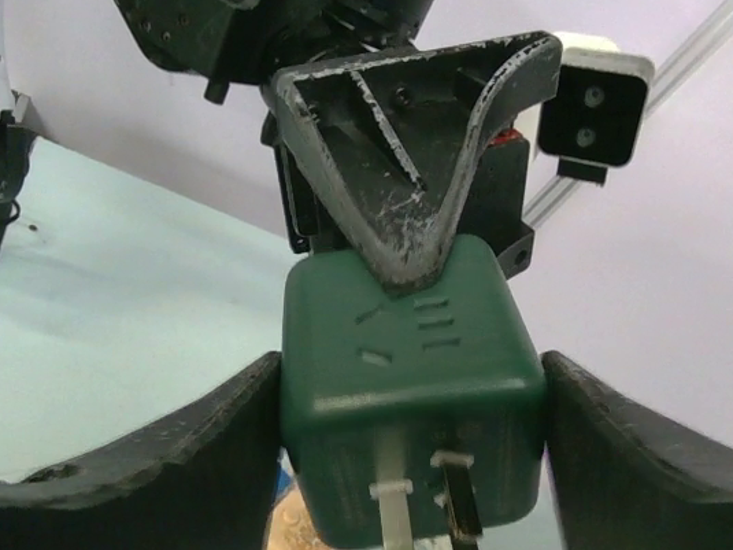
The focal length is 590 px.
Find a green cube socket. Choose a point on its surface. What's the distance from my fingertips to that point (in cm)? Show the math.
Where the fingertips would meet: at (410, 364), depth ≈ 14.9 cm
Green cube socket: at (414, 377), depth ≈ 11.8 cm
Forward = object depth − fingertip depth = 11.8 − 14.9 = -3.1 cm
Right of the fingertips ≈ 0.1 cm
Down from the fingertips ≈ -0.1 cm
Straight-line distance = √(forward² + right² + down²) = √((-3.1)² + 0.1² + (-0.1)²) = 3.1 cm
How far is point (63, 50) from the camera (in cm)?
67.6
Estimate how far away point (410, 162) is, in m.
0.160
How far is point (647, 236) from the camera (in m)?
0.854
